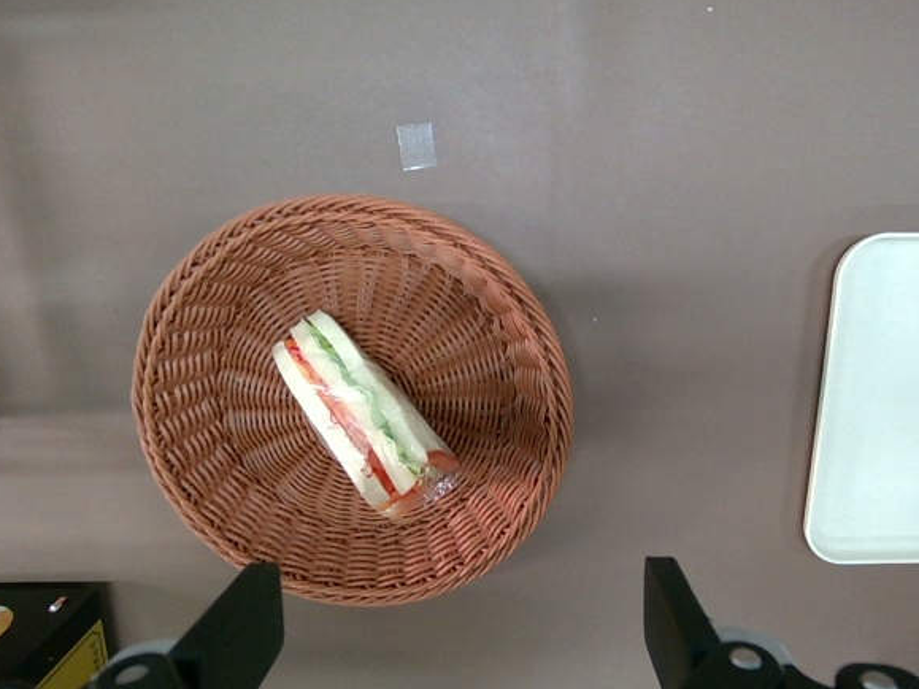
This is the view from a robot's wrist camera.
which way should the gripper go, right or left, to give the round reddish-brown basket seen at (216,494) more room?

Right.

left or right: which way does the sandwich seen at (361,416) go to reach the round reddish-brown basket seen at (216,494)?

Left.

